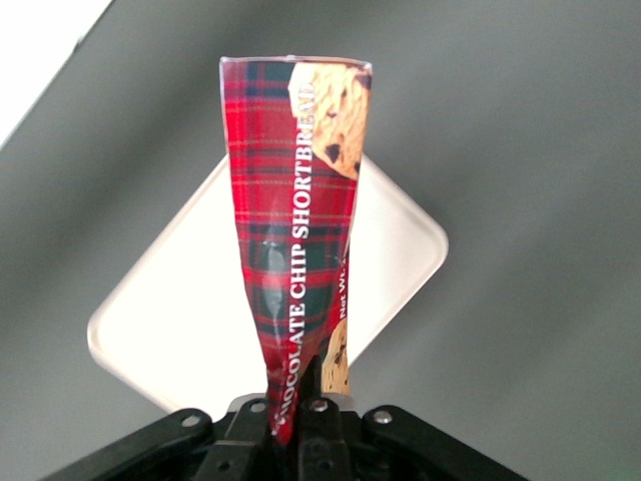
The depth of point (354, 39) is 41.6 cm.
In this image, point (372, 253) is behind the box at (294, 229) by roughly 35.7 cm.
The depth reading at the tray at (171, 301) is 46.5 cm.
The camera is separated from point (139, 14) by 40.8 cm.
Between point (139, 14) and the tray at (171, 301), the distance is 31.6 cm.
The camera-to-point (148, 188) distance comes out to 44.1 cm.
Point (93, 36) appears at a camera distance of 41.1 cm.
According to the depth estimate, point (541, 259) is 46.6 cm from the camera.
